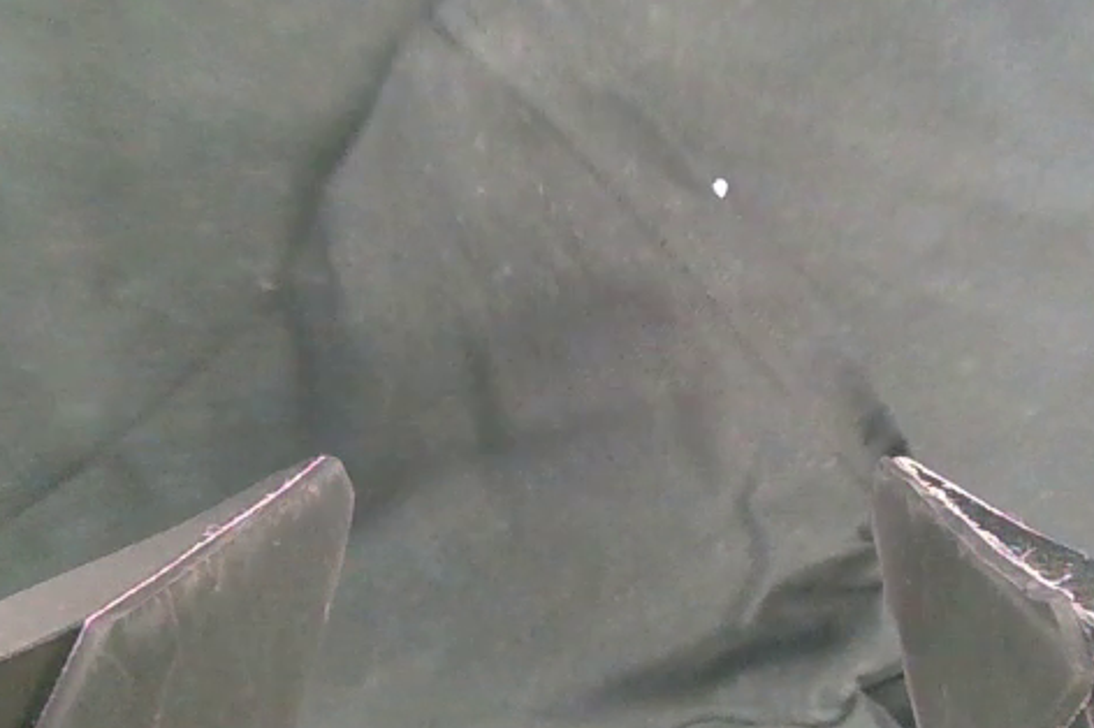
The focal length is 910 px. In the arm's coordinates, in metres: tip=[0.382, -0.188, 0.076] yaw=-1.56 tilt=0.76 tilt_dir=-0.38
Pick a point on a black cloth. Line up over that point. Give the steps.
Black cloth: pixel (334, 91)
Where the gripper would land: (524, 397)
Offset right in the picture ~ -0.038 m
Offset up in the picture ~ 0.065 m
Picture right, in the arm's axes = (cos(yaw), sin(yaw)) = (cos(-1.56), sin(-1.56)) = (0.011, -1.000)
Picture up, in the arm's axes = (-sin(yaw), cos(yaw)) = (1.000, 0.011)
Move = offset right * picture right + offset up * picture up = -0.038 * (0.011, -1.000) + 0.065 * (1.000, 0.011) = (0.065, 0.039) m
Target = tip + move = (0.382, -0.188) + (0.065, 0.039) = (0.447, -0.149) m
Distance to move = sqrt(0.065**2 + 0.039**2) = 0.076 m
Lined up already (within 0.02 m)? 0.076 >= 0.02, so no
